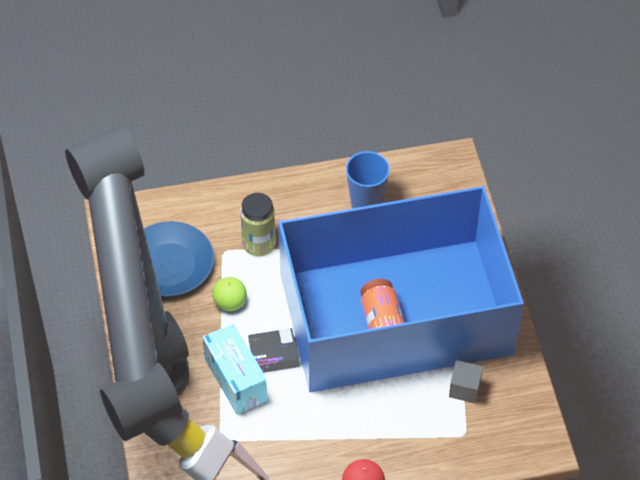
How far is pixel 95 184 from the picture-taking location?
2.81m

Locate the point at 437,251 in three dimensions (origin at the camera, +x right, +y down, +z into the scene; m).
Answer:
(0.221, 0.022, 3.374)

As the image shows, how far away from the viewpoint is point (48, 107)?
4357 mm

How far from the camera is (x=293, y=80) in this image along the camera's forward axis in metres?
4.41

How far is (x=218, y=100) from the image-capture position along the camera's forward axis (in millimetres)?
4371

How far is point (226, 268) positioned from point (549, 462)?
70.3 centimetres

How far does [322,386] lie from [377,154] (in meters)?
0.47

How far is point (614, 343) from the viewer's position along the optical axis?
3.98m

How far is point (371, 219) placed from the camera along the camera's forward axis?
3.26 metres

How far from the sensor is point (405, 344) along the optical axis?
313.5 centimetres

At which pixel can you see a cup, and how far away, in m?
(367, 178), 3.420 m

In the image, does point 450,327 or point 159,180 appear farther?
point 159,180

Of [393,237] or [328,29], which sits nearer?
[393,237]

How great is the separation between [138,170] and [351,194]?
64.3cm

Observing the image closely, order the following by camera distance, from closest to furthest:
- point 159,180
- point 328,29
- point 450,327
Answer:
point 450,327 → point 159,180 → point 328,29

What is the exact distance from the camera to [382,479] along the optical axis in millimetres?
3044

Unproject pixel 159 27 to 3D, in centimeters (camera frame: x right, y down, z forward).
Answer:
(-40.3, -53.3, 450.7)

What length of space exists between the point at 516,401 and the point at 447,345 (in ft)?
0.53

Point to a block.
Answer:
[465,382]
